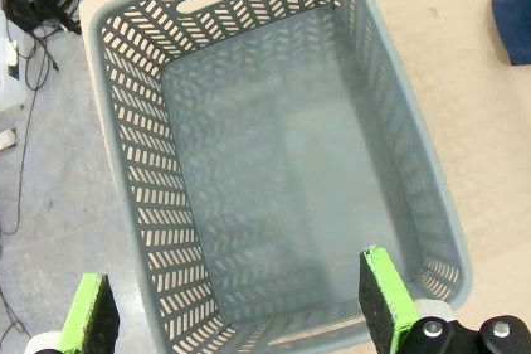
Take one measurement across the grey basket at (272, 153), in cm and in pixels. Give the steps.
Real size ≈ 22.1 cm
Edge pixels: (123, 203), (416, 106)
Size in pixels = sqrt((416 - 123)^2 + (203 - 106)^2) = 309 px
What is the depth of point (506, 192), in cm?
37.4
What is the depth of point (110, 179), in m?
1.457
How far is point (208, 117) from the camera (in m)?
0.454
